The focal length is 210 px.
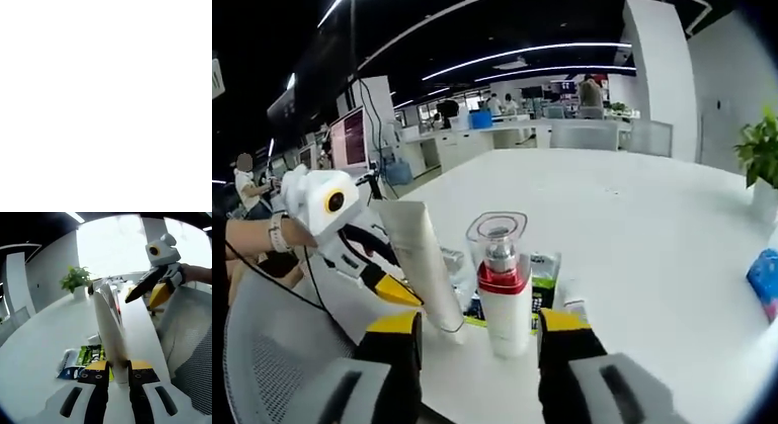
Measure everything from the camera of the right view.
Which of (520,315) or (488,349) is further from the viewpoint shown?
(488,349)

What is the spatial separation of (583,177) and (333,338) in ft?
2.504

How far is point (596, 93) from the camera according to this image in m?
3.175

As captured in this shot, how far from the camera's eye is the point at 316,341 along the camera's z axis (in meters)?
0.203

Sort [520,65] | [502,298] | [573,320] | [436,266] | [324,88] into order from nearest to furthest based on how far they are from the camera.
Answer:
1. [573,320]
2. [502,298]
3. [436,266]
4. [324,88]
5. [520,65]

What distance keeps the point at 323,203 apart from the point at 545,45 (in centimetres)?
515.4

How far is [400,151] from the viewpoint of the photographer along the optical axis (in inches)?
138.79

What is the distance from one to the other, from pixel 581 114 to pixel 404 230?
396.8cm

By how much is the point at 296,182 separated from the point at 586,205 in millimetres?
541

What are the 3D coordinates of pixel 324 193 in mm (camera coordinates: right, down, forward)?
(-162, -19, 156)

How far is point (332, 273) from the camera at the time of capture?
0.365m

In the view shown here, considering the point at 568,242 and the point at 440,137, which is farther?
the point at 440,137

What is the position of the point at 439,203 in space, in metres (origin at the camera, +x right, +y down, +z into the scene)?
(-0.166, -0.025, 0.624)

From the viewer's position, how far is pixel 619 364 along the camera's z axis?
51 millimetres

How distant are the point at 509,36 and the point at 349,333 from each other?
467.8 cm

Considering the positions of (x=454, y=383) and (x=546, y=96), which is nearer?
(x=454, y=383)

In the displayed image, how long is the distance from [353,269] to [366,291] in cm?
18.0

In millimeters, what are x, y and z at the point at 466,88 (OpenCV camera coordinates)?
(-733, -3469, 5233)

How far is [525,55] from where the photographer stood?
449.9 centimetres

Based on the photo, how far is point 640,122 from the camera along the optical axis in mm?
1436

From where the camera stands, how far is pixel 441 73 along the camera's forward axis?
4.654 metres

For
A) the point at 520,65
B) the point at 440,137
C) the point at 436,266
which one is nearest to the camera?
the point at 436,266

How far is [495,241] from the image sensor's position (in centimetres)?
13.7
